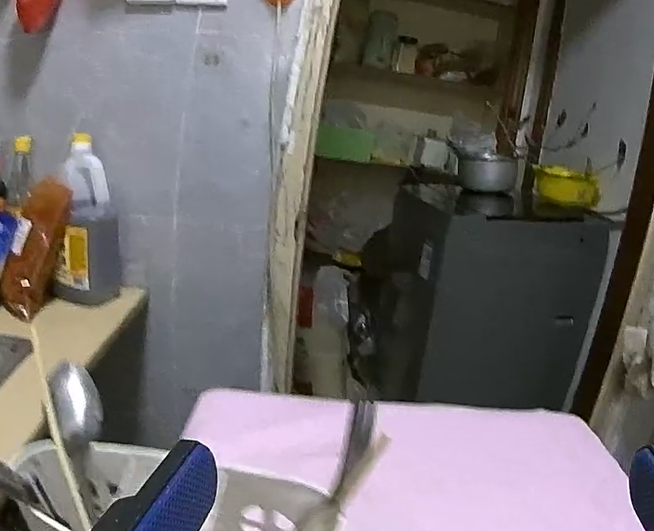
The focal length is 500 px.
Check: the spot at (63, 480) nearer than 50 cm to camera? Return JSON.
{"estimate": true}
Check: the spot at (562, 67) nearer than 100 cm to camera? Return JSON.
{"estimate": false}
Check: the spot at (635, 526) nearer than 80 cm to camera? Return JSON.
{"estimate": true}
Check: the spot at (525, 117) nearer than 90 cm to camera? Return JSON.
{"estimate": false}
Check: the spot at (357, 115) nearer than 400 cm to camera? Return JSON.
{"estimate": true}
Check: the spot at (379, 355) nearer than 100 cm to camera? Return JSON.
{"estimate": false}
